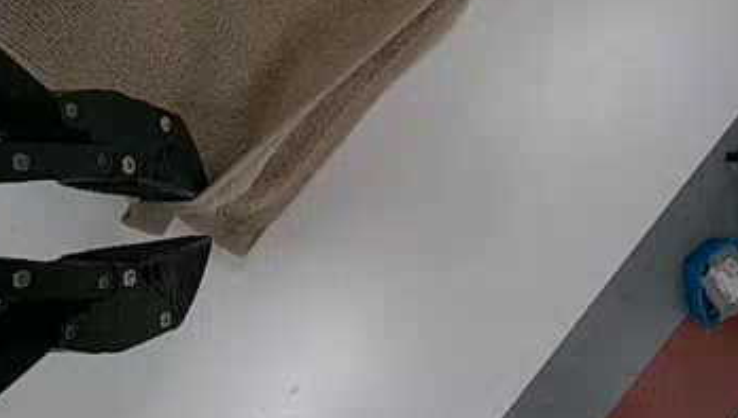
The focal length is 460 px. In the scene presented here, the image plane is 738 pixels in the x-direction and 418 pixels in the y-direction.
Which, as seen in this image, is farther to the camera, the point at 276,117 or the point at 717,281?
the point at 717,281

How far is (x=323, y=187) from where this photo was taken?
249 mm

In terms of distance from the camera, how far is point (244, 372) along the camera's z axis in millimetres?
253

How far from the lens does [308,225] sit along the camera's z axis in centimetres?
25.0

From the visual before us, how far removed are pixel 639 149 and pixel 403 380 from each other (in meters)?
0.24

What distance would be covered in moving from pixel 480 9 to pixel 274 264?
0.18 m

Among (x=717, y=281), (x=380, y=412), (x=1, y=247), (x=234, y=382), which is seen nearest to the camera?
(x=1, y=247)

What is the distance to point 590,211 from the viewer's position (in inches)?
13.10

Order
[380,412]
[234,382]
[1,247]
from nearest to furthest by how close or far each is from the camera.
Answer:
[1,247]
[234,382]
[380,412]

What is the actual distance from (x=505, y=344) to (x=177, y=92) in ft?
0.88

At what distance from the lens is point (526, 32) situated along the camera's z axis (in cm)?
27.9

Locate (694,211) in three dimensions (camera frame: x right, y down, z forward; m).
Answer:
(1.192, 0.008, 1.682)

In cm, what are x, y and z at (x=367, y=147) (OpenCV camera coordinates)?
(-0.1, -3.4, 25.4)

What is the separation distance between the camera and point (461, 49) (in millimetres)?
264

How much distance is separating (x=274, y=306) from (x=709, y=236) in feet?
6.63

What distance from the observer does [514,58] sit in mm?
279

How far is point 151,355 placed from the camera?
0.757ft

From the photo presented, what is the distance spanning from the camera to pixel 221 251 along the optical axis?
0.23 metres

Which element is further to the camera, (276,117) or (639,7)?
(639,7)

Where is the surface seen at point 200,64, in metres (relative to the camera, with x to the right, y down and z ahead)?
(-0.074, -0.063, 0.202)

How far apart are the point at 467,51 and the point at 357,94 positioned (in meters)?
0.08

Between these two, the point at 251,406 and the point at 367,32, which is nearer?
the point at 367,32

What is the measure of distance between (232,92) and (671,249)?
1.89 metres
